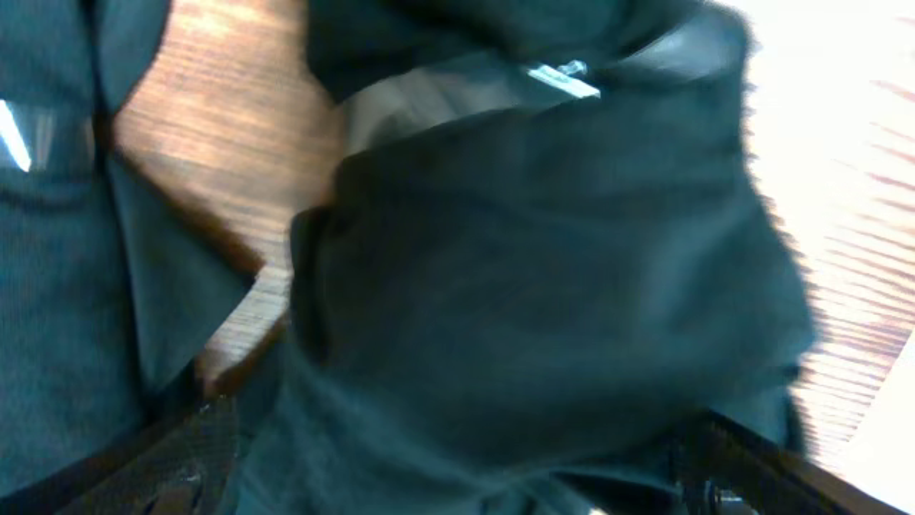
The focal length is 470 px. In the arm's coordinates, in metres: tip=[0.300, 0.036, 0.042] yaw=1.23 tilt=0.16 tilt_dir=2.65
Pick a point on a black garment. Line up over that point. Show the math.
Black garment: at (122, 291)
Where the gripper would land: (455, 424)
Gap right in the image ≈ -0.084 m
Gap up in the image ≈ 0.018 m
Image right, in the arm's axes = (cos(yaw), sin(yaw)) = (cos(1.23), sin(1.23)) = (0.334, 0.942)
Image up, in the arm's axes = (-sin(yaw), cos(yaw)) = (-0.942, 0.334)
Move = gap right × image right + gap up × image up = -0.084 × (0.334, 0.942) + 0.018 × (-0.942, 0.334) = (-0.045, -0.073) m
Target = tip + move = (0.300, 0.036) + (-0.045, -0.073) = (0.255, -0.037) m
Distance to move = √((-0.045)² + (-0.073)²) = 0.086 m
Lined up before moving (within 0.02 m)? 0.086 ≥ 0.02, so no
